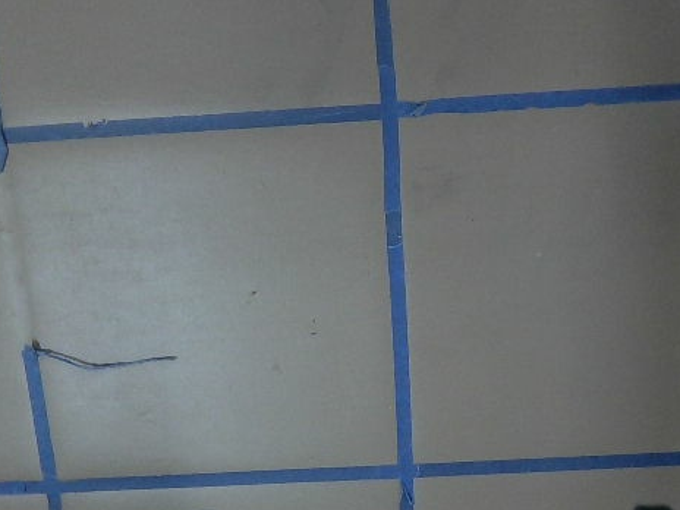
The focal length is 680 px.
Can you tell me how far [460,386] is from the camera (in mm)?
446

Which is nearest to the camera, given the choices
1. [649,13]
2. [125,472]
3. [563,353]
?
[649,13]

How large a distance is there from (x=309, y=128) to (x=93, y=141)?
0.447 ft

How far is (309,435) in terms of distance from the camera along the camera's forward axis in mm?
459

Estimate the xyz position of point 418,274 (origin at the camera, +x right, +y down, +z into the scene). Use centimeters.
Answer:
(5.1, 1.3, 43.6)

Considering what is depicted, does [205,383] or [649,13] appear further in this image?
[205,383]

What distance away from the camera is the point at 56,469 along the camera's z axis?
0.475 metres

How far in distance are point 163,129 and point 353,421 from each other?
0.226 metres

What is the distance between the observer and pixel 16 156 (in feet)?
1.445

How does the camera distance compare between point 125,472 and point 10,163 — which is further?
point 125,472

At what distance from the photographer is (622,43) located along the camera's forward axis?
1.326 feet

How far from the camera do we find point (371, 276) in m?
0.438

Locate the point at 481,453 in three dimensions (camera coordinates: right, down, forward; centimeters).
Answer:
(9.6, 13.5, 45.3)

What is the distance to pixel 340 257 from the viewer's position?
437 mm

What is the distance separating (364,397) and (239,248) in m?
0.129

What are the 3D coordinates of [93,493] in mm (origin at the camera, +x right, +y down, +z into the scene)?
(-172, 166, 476)

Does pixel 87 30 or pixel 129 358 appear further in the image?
pixel 129 358

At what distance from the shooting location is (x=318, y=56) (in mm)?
418

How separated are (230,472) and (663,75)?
1.251ft

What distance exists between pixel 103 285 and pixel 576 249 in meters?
0.307

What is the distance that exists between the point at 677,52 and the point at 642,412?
0.232 m

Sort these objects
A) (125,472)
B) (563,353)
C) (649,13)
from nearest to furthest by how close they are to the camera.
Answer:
(649,13) → (563,353) → (125,472)

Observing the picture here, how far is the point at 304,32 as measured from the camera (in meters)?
0.416
